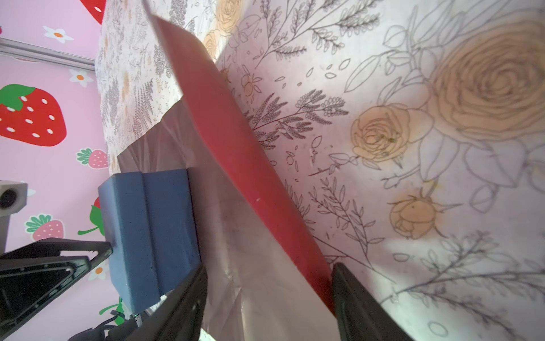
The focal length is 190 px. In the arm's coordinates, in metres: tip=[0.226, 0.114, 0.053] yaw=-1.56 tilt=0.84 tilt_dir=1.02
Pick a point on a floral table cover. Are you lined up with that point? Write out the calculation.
Floral table cover: at (390, 96)
Spot straight below the gripper: (309, 246)
Offset right in the image ≈ 0.042 m
Offset up in the image ≈ 0.082 m
Image right, in the arm's axes = (cos(yaw), sin(yaw)) = (cos(-1.56), sin(-1.56)) = (0.011, -1.000)
Image up, in the arm's axes = (-sin(yaw), cos(yaw)) = (1.000, 0.011)
Move = offset right · image right + offset up · image up = 0.042 · (0.011, -1.000) + 0.082 · (1.000, 0.011) = (0.082, -0.041) m
Goal = tip + move = (0.226, 0.114) + (0.082, -0.041) = (0.308, 0.073) m
Distance to move = √(0.082² + (-0.041)²) = 0.092 m
Lined up (within 0.02 m)? 0.092 ≥ 0.02, so no
